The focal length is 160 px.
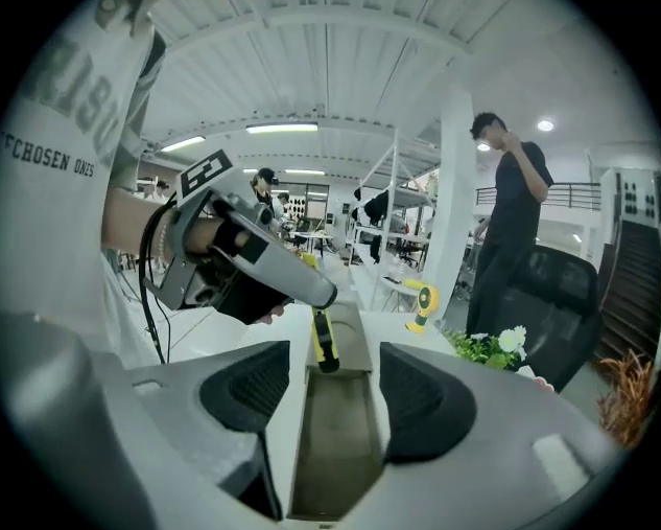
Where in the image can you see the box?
(332, 447)

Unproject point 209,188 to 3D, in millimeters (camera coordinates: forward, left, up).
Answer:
(98, 94, 59)

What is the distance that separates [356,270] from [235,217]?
3136 mm

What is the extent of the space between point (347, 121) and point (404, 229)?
207.8 cm

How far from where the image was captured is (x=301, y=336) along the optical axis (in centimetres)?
40.4

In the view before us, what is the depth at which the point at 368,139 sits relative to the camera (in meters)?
2.698

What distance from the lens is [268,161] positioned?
13.555ft

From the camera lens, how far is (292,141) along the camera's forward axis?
308.7 centimetres

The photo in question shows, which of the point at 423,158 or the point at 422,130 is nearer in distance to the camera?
the point at 423,158

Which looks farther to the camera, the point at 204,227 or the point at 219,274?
the point at 219,274

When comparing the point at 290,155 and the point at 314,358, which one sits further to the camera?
the point at 290,155

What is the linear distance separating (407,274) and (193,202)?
164.3 cm

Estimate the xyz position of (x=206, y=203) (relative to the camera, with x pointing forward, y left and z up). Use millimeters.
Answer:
(99, 96, 48)

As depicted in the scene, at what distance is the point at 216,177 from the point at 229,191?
0.016 meters

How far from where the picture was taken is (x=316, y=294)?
0.413 ft

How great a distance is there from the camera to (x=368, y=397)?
21.2 centimetres

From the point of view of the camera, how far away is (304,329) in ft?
1.416

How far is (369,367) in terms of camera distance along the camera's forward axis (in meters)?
0.243
